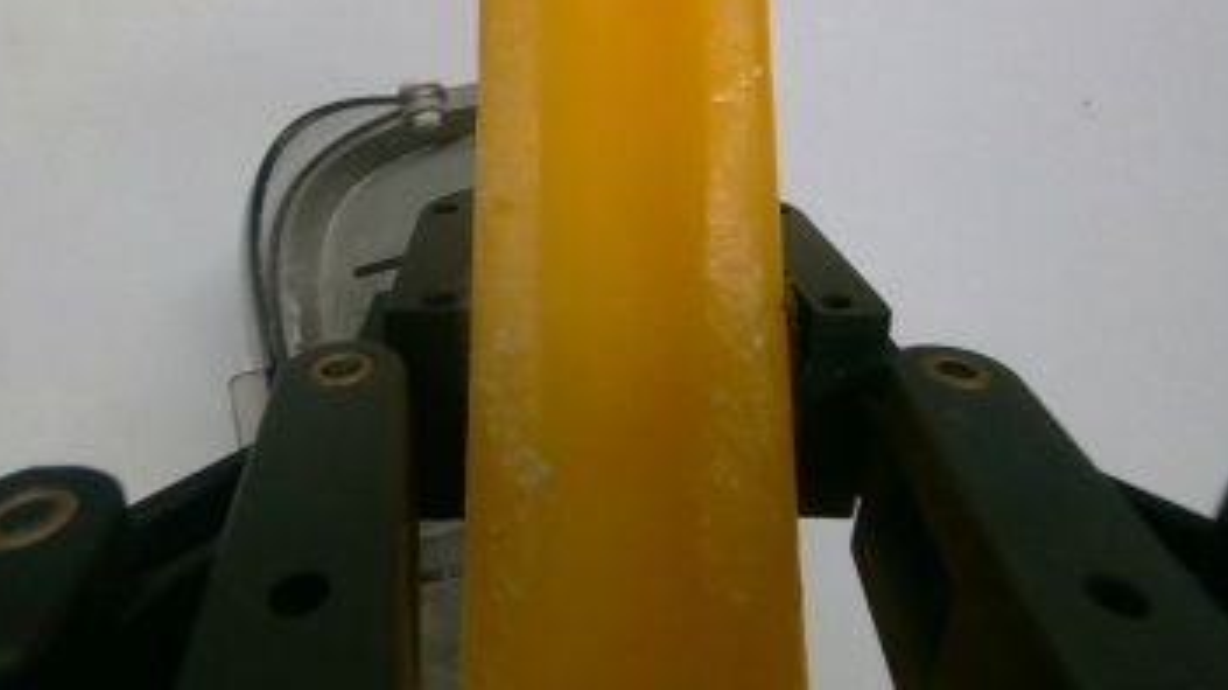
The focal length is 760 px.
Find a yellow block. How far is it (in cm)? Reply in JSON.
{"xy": [631, 583], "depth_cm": 7.2}
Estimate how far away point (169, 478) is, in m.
0.18
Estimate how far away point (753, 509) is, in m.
0.07
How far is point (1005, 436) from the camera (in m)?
0.07
